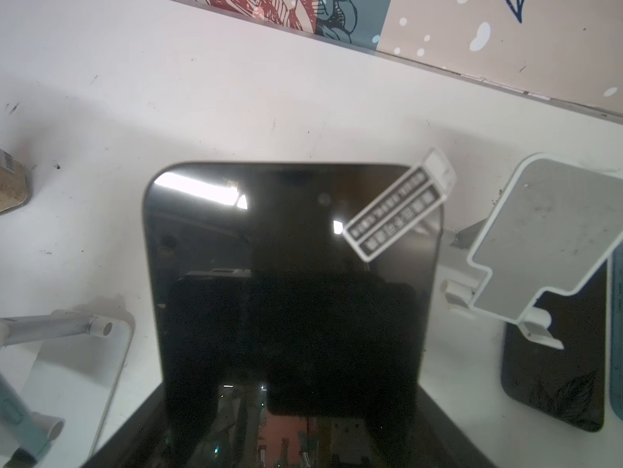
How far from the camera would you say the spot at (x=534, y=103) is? Approximately 32.8 centimetres.
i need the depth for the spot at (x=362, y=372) Approximately 7.3 centimetres.
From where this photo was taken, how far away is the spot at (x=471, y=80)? Approximately 34.3 centimetres.
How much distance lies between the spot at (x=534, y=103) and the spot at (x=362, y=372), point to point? Approximately 39.7 centimetres.
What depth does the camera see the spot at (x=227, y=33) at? Approximately 32.5 centimetres.
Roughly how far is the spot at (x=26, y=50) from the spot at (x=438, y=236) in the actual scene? Approximately 49.0 centimetres.
